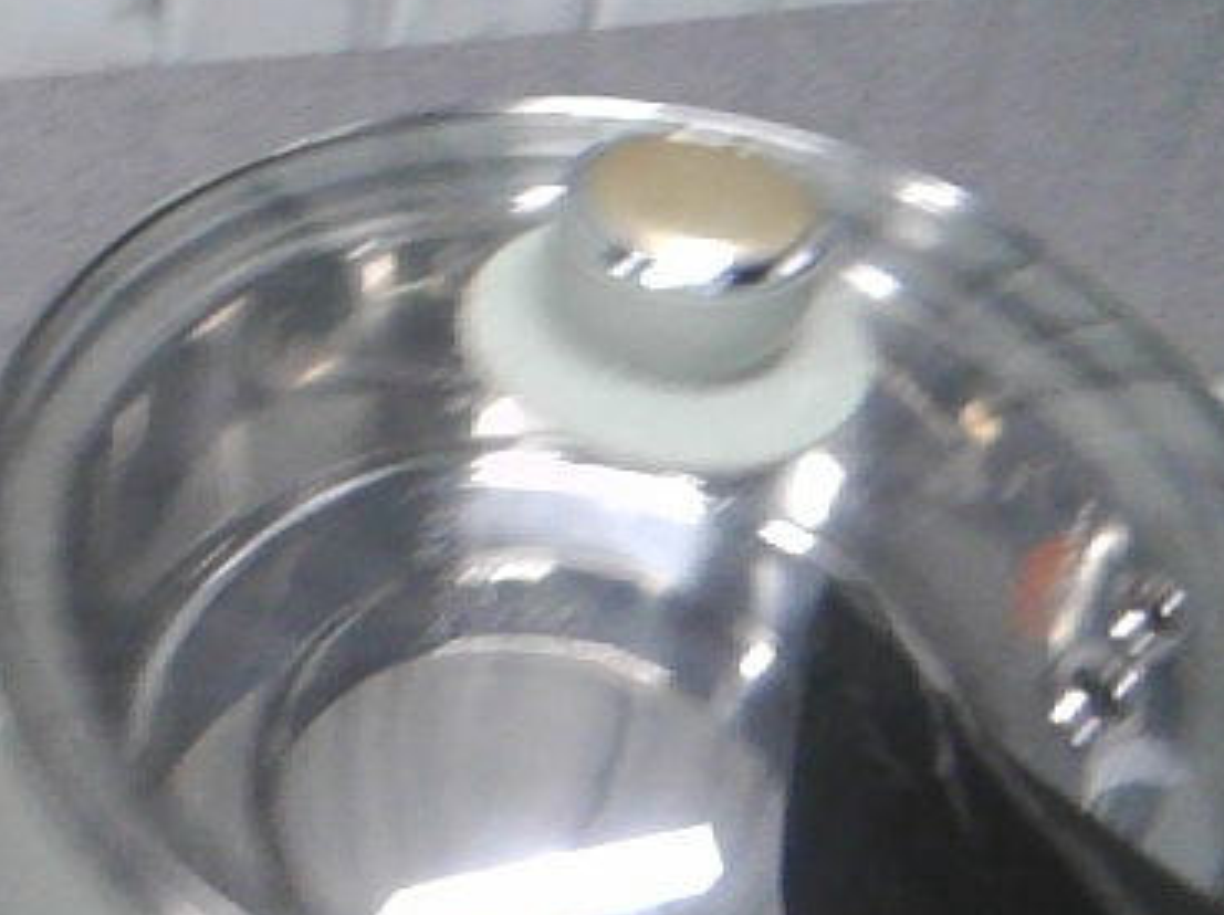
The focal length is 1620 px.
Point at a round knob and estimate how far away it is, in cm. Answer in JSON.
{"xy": [688, 253], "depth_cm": 25.7}
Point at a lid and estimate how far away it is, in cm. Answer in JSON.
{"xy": [774, 346], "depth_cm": 27.0}
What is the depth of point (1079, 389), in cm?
32.8
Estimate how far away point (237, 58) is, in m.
0.67
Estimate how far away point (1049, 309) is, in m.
0.34
